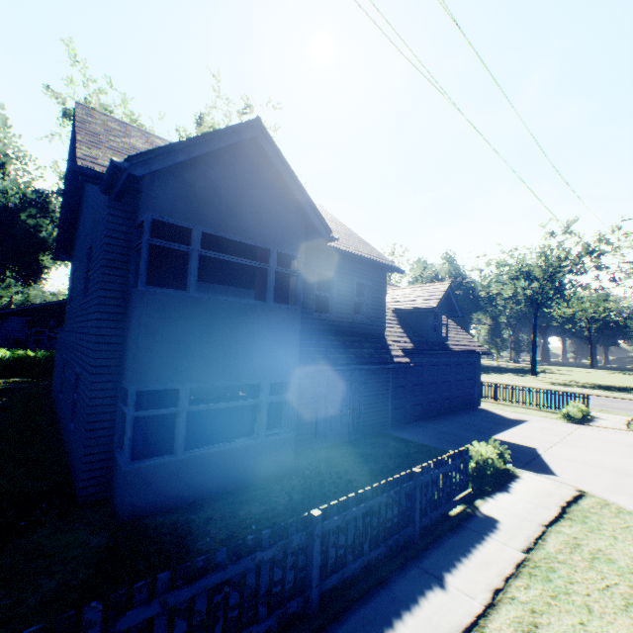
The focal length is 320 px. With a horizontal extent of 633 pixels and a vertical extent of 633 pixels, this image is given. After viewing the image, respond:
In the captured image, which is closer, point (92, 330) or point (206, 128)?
point (92, 330)

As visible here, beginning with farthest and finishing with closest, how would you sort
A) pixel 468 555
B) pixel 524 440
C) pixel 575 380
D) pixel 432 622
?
pixel 575 380 → pixel 524 440 → pixel 468 555 → pixel 432 622

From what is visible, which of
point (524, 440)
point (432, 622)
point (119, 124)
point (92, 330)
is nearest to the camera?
point (432, 622)

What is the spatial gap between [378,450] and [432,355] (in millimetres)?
7055

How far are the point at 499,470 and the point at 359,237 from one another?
35.8 ft

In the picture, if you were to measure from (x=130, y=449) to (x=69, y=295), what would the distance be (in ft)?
35.4

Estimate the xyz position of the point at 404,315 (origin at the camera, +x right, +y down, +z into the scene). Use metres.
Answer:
(4.82, -0.08, 17.42)

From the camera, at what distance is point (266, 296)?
8391mm

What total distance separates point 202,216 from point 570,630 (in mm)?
9140

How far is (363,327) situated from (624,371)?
88.5 m

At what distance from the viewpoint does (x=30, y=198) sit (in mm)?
26953

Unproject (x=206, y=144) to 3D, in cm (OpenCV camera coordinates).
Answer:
(-236, -368, 678)

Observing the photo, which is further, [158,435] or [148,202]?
[158,435]

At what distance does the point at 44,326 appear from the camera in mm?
28250

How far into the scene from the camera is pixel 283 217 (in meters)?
8.73

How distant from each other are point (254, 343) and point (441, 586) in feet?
19.0

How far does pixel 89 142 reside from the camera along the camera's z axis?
7895 millimetres

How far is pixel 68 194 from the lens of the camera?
12531mm

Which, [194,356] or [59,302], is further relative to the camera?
[59,302]

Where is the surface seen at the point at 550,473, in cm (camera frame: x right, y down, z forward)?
(689, 462, 933)

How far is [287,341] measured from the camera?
8.70 metres

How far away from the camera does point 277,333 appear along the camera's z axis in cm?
849

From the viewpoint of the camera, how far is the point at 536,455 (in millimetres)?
10953
